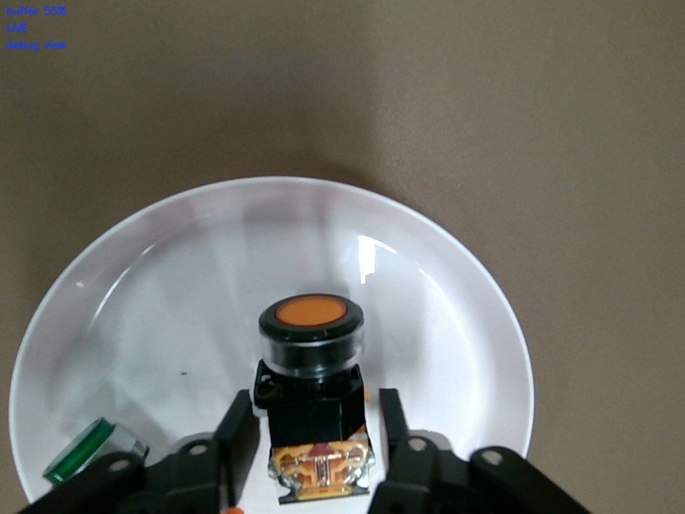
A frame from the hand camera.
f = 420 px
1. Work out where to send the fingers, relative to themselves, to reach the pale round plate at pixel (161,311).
5.4 centimeters to the left / 4.3 centimeters up / 1.3 centimeters back
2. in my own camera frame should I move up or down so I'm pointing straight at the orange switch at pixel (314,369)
up
